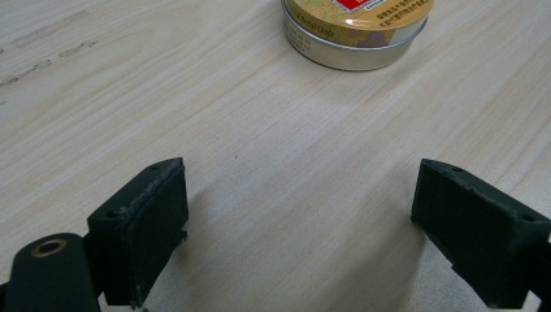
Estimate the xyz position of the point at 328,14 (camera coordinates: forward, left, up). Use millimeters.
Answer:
(119, -23, 60)

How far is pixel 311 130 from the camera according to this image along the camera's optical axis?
0.120m

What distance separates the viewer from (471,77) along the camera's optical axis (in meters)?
0.134

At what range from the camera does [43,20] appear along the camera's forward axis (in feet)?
0.505

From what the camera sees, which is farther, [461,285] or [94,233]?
[461,285]

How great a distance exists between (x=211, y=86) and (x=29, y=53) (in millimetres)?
97

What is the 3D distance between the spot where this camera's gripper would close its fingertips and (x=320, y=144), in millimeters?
14

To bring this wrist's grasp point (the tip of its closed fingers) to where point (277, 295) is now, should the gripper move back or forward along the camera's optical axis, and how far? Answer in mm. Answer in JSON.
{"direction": "back", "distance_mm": 22}

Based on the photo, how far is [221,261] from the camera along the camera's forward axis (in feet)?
0.312

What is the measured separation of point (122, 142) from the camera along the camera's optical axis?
11.7cm

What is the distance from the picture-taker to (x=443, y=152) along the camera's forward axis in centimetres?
11.5

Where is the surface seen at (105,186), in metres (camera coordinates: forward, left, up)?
(0.108, 0.065, -0.012)

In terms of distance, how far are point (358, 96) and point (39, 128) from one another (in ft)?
0.461

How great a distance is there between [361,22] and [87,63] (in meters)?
0.131

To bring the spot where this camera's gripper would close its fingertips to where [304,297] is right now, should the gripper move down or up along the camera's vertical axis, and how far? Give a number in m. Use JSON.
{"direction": "down", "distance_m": 0.039}

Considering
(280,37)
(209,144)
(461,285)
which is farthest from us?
(280,37)

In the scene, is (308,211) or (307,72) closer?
(308,211)

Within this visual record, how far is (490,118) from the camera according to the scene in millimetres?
123

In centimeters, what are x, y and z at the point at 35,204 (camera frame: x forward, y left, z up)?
(10.4, 8.9, -1.8)

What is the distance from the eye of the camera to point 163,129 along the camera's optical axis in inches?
4.73

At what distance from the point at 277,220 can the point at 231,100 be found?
5.8cm

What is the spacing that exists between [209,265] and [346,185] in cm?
5.7

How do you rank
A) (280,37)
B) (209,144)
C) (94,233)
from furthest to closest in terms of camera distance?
(280,37) > (209,144) > (94,233)

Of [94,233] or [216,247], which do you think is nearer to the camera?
[94,233]

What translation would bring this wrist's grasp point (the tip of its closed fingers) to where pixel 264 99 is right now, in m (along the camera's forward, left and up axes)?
(0.015, 0.015, 0.032)

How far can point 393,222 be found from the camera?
10.1cm

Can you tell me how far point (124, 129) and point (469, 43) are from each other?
17.5 cm
